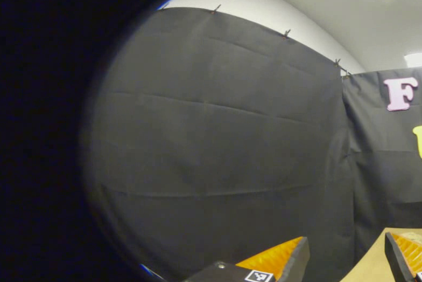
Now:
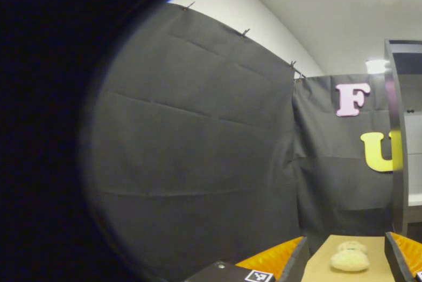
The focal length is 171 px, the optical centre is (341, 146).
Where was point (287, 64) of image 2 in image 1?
[332, 63]
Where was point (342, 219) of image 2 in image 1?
[396, 212]
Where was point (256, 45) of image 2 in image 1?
[300, 45]
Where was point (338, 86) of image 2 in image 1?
[386, 81]
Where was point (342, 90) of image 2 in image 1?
[390, 85]
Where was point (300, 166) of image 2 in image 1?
[355, 161]
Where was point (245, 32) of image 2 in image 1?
[286, 33]
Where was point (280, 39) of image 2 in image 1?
[318, 38]
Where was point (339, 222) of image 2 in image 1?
[394, 215]
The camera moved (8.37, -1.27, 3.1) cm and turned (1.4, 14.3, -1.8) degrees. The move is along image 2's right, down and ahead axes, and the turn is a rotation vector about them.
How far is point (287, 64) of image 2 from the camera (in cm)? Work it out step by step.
Same point in image 1: (332, 63)
Lens distortion: too large to triangulate
Depth: about 129.7 cm
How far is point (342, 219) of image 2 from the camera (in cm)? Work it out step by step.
Same point in image 1: (396, 212)
Lens distortion: too large to triangulate
Depth: about 105.0 cm
